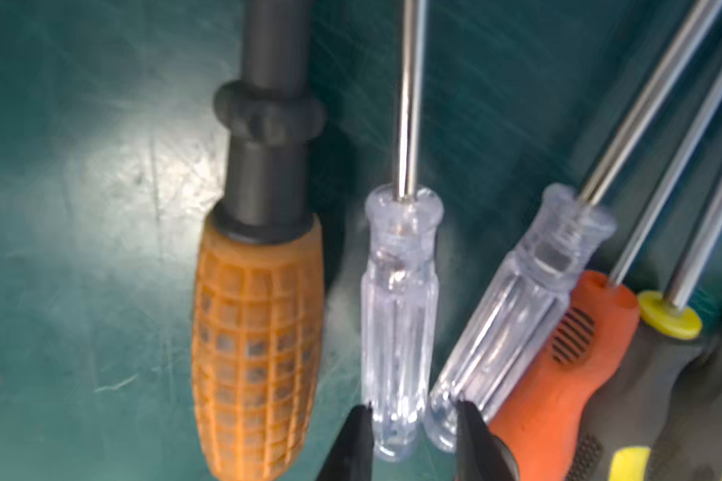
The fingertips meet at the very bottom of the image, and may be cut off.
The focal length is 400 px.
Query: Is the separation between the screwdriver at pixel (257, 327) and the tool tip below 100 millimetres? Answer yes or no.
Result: yes
